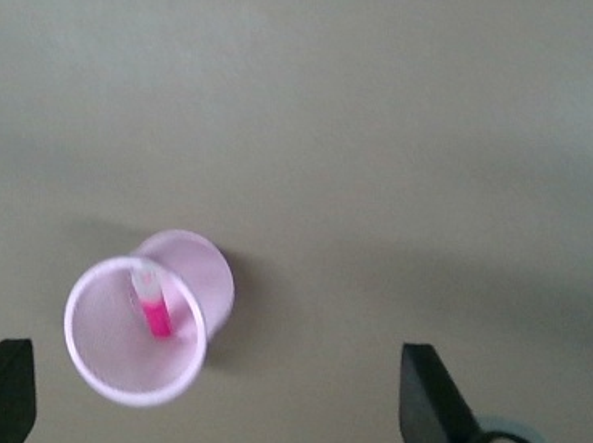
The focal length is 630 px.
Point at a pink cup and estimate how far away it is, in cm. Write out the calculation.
Position in the image: (132, 366)
Edge pixels: (73, 361), (232, 282)
Size in pixels = sqrt((232 - 73)^2 + (361 - 282)^2) = 178 px
True size ≈ 12.0 cm
Distance = focal length * true size / size in pixels = 630 * 12.0 / 178 = 42.5 cm
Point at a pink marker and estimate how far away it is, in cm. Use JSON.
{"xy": [161, 326], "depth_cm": 44.6}
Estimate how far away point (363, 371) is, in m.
0.450
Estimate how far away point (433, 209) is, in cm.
43.4
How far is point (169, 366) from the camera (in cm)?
41.7
